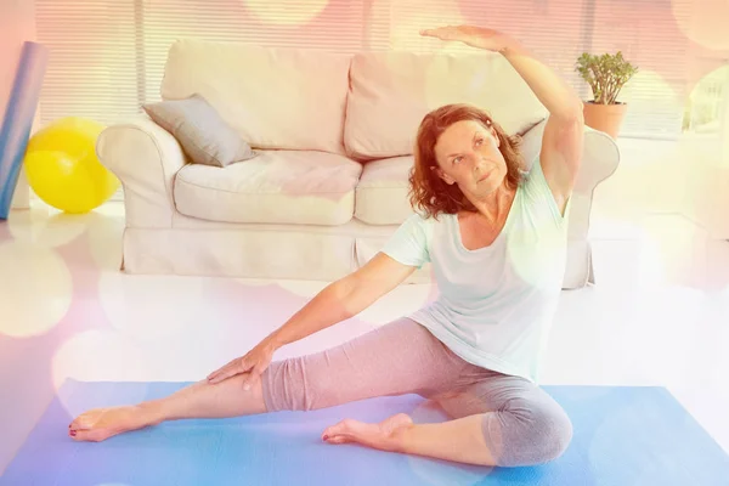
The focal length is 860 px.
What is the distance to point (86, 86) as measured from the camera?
16.3ft

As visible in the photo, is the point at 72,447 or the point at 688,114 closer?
the point at 72,447

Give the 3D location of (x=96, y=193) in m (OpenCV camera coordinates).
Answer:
(-1.33, -0.24, 4.30)

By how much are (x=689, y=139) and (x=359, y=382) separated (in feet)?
10.8

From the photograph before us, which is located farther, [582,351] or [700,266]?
[700,266]

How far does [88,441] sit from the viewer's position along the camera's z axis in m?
1.97

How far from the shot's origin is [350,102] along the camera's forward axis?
12.8 feet

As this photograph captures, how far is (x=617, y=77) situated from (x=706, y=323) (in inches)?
71.8

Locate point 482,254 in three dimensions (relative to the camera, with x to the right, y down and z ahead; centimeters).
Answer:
(26, 3, 192)

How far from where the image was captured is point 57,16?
16.0ft

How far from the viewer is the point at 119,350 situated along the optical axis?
2654 millimetres

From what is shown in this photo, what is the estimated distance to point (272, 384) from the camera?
1999mm

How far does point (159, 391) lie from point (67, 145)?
226 cm

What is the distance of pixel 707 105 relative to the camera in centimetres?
432

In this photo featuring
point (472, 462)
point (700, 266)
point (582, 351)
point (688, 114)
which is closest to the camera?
point (472, 462)

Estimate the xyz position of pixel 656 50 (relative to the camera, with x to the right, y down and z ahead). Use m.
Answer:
(1.77, -1.17, 5.23)

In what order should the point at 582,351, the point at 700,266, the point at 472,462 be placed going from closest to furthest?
the point at 472,462 → the point at 582,351 → the point at 700,266

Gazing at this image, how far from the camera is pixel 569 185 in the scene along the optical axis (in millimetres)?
1899

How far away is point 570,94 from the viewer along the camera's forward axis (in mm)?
1829

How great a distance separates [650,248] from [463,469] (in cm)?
245

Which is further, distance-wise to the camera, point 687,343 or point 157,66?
point 157,66

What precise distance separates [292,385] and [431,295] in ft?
4.38

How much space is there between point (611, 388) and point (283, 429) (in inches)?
36.9
